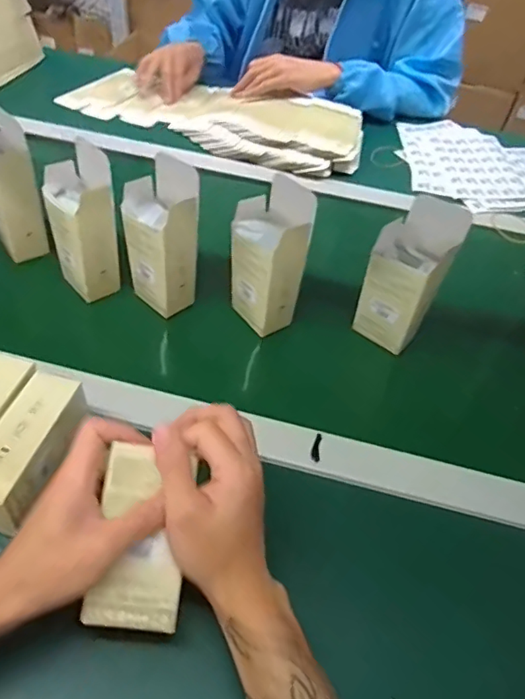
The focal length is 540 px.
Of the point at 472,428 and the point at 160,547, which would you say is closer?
the point at 160,547

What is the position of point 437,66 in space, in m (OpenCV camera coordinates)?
(0.307, -0.496, 0.920)

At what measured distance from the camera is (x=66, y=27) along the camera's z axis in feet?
7.331

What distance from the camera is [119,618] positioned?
0.338 meters

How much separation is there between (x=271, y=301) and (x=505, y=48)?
182.9 cm

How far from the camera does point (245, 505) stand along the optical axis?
0.340 metres

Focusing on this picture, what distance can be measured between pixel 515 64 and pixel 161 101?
154.5 cm

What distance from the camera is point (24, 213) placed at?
57.1 centimetres

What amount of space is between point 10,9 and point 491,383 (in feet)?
3.132

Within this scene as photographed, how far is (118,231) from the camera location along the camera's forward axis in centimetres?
54.4

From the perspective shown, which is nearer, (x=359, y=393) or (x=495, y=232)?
(x=359, y=393)

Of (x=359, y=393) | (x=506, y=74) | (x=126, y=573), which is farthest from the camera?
(x=506, y=74)

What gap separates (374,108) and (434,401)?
0.554 meters

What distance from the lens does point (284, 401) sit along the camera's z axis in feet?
2.143

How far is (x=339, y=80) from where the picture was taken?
862 millimetres

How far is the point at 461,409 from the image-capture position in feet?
1.863

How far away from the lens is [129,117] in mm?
848

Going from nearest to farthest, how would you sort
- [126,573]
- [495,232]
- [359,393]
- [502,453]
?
1. [126,573]
2. [502,453]
3. [359,393]
4. [495,232]

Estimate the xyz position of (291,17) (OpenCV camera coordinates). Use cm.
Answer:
(5.6, -64.2, 100.4)

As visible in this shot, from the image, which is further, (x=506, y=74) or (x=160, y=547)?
(x=506, y=74)

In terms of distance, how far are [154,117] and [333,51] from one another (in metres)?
0.385

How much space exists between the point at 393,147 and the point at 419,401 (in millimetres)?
476

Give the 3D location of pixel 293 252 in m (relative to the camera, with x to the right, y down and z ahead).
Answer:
(0.029, -0.091, 0.496)
